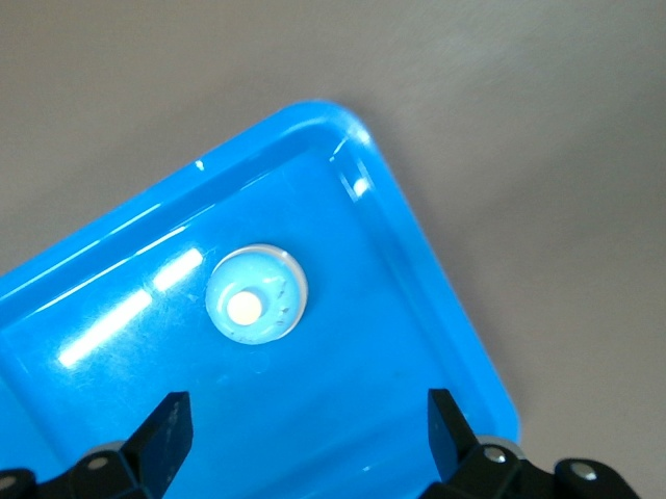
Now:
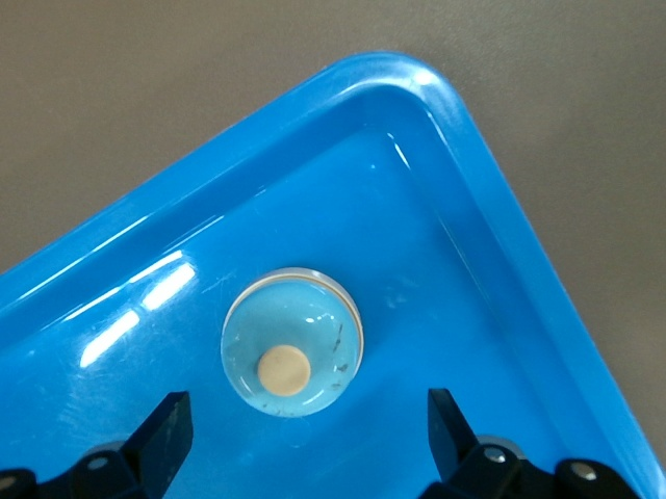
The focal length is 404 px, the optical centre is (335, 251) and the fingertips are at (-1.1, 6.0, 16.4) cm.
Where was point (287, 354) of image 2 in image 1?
[247, 299]
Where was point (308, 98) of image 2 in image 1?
[272, 127]
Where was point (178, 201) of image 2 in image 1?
[183, 193]
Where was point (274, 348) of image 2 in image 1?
[239, 295]
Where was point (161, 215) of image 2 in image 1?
[170, 204]
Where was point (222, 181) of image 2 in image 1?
[211, 182]
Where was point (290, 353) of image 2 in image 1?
[249, 298]
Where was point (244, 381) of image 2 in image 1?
[219, 316]
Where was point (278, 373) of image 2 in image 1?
[240, 311]
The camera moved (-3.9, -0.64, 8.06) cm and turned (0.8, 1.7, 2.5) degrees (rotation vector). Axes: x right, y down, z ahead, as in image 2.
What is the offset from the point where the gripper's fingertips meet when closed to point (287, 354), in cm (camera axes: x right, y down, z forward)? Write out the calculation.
Match in image 1: (247, 299)
Lens distortion: small
With the camera's turn undone = (247, 299) rotated by (-0.8, -1.7, -2.5) degrees = (237, 309)
Shift in x = 237 - 287 = -50 px
Pixels from centre = 237 - 335 = -98 px
Depth = (focal length × move right - pixels from centre × move ahead) / shift = (404 × (-3.9) - (-98) × 8.06) / (-50) = (-1575.6 - (-789.88)) / (-50) = -785.72 / (-50) = 15.7 cm
Right of the camera = (x - centre x) × depth / focal length = (287 - 335) × 15.7 / 404 = -1.9 cm
Down from the camera = (y - centre y) × depth / focal length = (354 - 251) × 15.7 / 404 = 4.0 cm
From the fingertips = (right, down, depth) - fingertips = (-1.9, 4.0, 15.7) - (-1.1, 6.0, 16.4) = (-0.8, -2.0, -0.7) cm
Between the fingers? no
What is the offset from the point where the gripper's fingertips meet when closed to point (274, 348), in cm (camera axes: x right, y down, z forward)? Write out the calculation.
Match in image 1: (239, 295)
Lens distortion: small
With the camera's turn undone = (239, 295) rotated by (-0.8, -1.7, -2.5) degrees = (228, 306)
Shift in x = 228 - 274 = -46 px
Pixels from centre = 228 - 335 = -107 px
Depth = (focal length × move right - pixels from centre × move ahead) / shift = (404 × (-3.9) - (-107) × 8.06) / (-46) = (-1575.6 - (-862.42)) / (-46) = -713.18 / (-46) = 15.5 cm
Right of the camera = (x - centre x) × depth / focal length = (274 - 335) × 15.5 / 404 = -2.3 cm
Down from the camera = (y - centre y) × depth / focal length = (348 - 251) × 15.5 / 404 = 3.7 cm
From the fingertips = (right, down, depth) - fingertips = (-2.3, 3.7, 15.5) - (-1.1, 6.0, 16.4) = (-1.2, -2.3, -0.9) cm
Between the fingers? no
